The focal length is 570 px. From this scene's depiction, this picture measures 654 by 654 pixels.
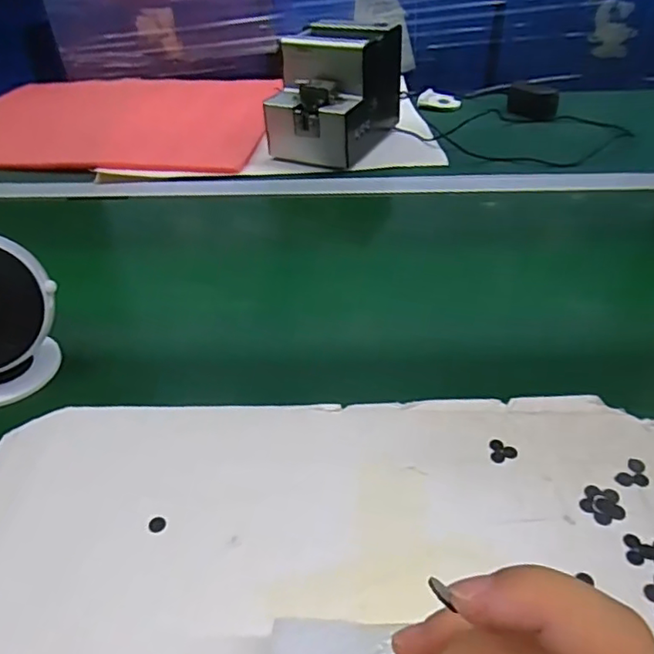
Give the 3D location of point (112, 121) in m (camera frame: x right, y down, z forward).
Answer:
(-0.367, -0.351, 0.977)

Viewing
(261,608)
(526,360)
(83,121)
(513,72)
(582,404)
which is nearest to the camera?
(261,608)

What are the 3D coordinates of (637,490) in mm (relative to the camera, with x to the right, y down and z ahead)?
(201, 106, 370)

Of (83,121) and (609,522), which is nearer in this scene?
(609,522)

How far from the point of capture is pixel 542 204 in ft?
4.12

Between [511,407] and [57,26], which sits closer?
[511,407]

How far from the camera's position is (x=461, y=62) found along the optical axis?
41.61 inches

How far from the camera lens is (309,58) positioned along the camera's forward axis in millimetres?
756

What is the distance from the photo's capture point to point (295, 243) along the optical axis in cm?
134.8

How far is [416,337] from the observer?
1.40 m

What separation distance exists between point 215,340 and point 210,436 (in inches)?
39.67

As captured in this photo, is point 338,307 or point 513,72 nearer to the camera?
point 513,72

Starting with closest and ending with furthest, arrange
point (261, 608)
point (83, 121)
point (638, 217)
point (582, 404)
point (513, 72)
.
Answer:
point (261, 608) → point (582, 404) → point (83, 121) → point (513, 72) → point (638, 217)

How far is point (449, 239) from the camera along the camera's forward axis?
1306 mm

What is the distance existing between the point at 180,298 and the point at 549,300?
0.86 meters

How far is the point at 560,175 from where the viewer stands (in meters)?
0.78

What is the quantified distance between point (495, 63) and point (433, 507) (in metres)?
0.96

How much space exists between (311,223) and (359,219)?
0.11 m

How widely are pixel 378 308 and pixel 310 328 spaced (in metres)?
0.17

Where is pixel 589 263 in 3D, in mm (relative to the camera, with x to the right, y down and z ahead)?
(596, -144, 1299)

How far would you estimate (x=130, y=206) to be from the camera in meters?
1.21

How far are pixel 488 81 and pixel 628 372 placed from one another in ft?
2.30

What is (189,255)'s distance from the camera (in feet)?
4.29
